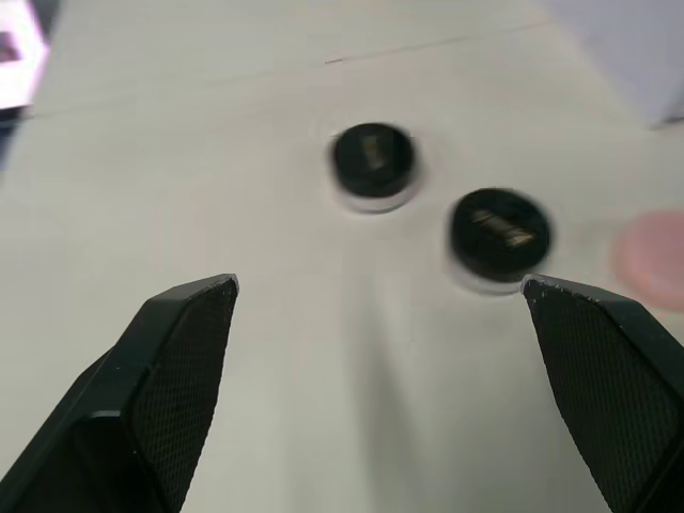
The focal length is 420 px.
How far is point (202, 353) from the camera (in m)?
0.077
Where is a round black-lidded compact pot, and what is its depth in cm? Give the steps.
Location: (499, 230)
Edge pixels: (493, 293), (505, 189)
Apparent size = √((505 − 493)² + (293 − 189)²) = 105 px
Physical size ≈ 5.4 cm
Distance = focal length × physical size / apparent size = 420 × 5.4 / 105 = 21.6 cm
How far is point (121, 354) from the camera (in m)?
0.062
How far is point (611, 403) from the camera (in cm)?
6.8
